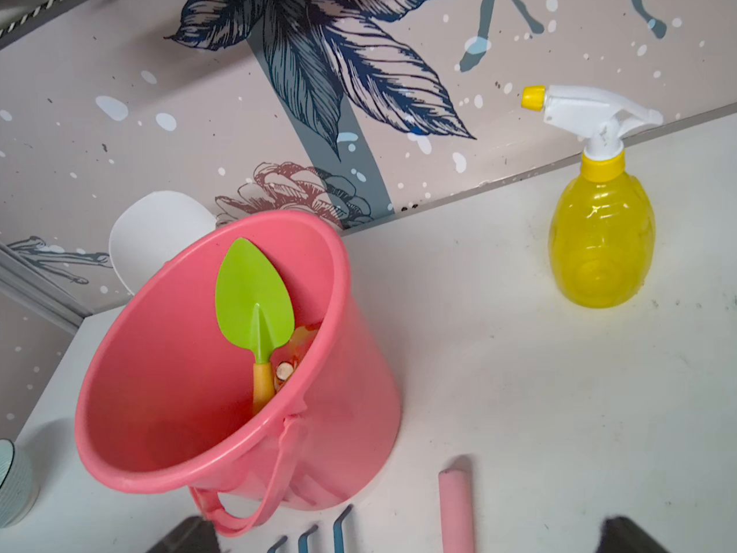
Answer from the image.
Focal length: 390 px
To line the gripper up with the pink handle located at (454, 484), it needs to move 3.5 centimetres to the right.
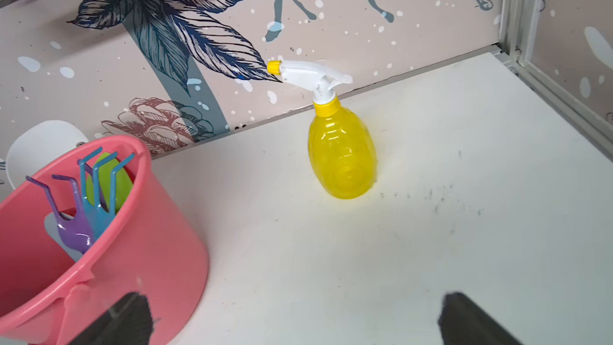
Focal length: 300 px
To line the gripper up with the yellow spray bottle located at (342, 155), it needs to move 5.5 centimetres to the right.
